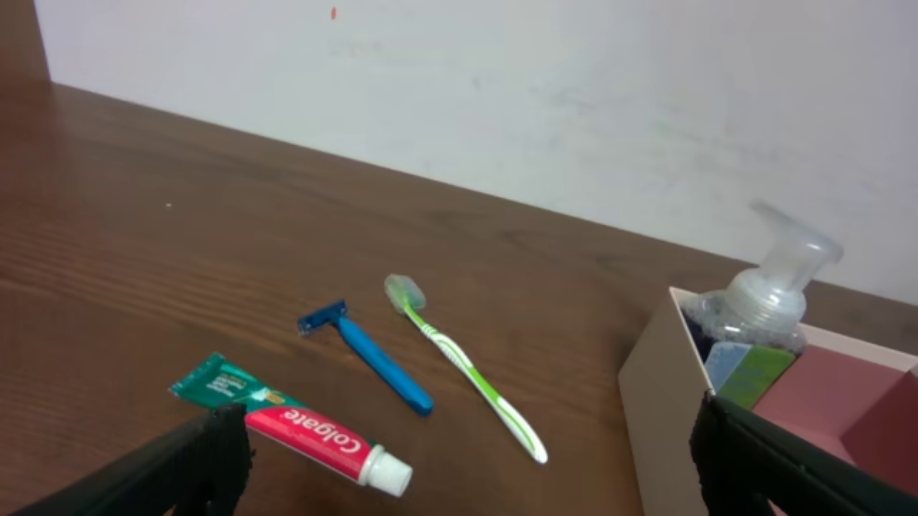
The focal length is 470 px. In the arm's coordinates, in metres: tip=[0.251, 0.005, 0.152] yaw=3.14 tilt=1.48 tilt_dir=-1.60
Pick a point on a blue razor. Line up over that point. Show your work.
Blue razor: at (333, 314)
Going straight down, the gripper lands: below the image
Gap right in the image ≈ -0.057 m
Gap up in the image ≈ 0.209 m
Image right, in the arm's axes = (cos(yaw), sin(yaw)) = (cos(3.14), sin(3.14)) = (-1.000, 0.002)
Image up, in the arm's axes = (-sin(yaw), cos(yaw)) = (-0.002, -1.000)
Move = gap right × image right + gap up × image up = -0.057 × (-1.000, 0.002) + 0.209 × (-0.002, -1.000) = (0.057, -0.209) m
Goal = tip + move = (0.251, 0.005) + (0.057, -0.209) = (0.308, -0.204) m
Length of the move = √(0.057² + (-0.209)²) = 0.217 m
Lined up already (within 0.02 m)? 0.217 ≥ 0.02, so no
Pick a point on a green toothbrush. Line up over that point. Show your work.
Green toothbrush: at (406, 295)
Going straight down, the gripper lands: below the image
Gap right in the image ≈ -0.006 m
Gap up in the image ≈ 0.246 m
Image right, in the arm's axes = (cos(yaw), sin(yaw)) = (cos(3.14), sin(3.14)) = (-1.000, 0.002)
Image up, in the arm's axes = (-sin(yaw), cos(yaw)) = (-0.002, -1.000)
Move = gap right × image right + gap up × image up = -0.006 × (-1.000, 0.002) + 0.246 × (-0.002, -1.000) = (0.006, -0.246) m
Goal = tip + move = (0.251, 0.005) + (0.006, -0.246) = (0.257, -0.241) m
Length of the move = √(0.006² + (-0.246)²) = 0.246 m
Lined up already (within 0.02 m)? 0.246 ≥ 0.02, so no
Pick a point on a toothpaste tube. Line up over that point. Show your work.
Toothpaste tube: at (218, 384)
Going straight down, the gripper lands: below the image
Gap right in the image ≈ -0.106 m
Gap up in the image ≈ 0.129 m
Image right, in the arm's axes = (cos(yaw), sin(yaw)) = (cos(3.14), sin(3.14)) = (-1.000, 0.002)
Image up, in the arm's axes = (-sin(yaw), cos(yaw)) = (-0.002, -1.000)
Move = gap right × image right + gap up × image up = -0.106 × (-1.000, 0.002) + 0.129 × (-0.002, -1.000) = (0.106, -0.129) m
Goal = tip + move = (0.251, 0.005) + (0.106, -0.129) = (0.357, -0.124) m
Length of the move = √(0.106² + (-0.129)²) = 0.167 m
Lined up already (within 0.02 m)? 0.167 ≥ 0.02, so no
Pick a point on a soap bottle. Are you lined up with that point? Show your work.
Soap bottle: at (750, 314)
Going straight down, the gripper lands: below the image
Gap right in the image ≈ 0.198 m
Gap up in the image ≈ 0.162 m
Image right, in the arm's axes = (cos(yaw), sin(yaw)) = (cos(3.14), sin(3.14)) = (-1.000, 0.002)
Image up, in the arm's axes = (-sin(yaw), cos(yaw)) = (-0.002, -1.000)
Move = gap right × image right + gap up × image up = 0.198 × (-1.000, 0.002) + 0.162 × (-0.002, -1.000) = (-0.198, -0.162) m
Goal = tip + move = (0.251, 0.005) + (-0.198, -0.162) = (0.053, -0.157) m
Length of the move = √((-0.198)² + (-0.162)²) = 0.256 m
Lined up (within 0.02 m)? 0.256 ≥ 0.02, so no
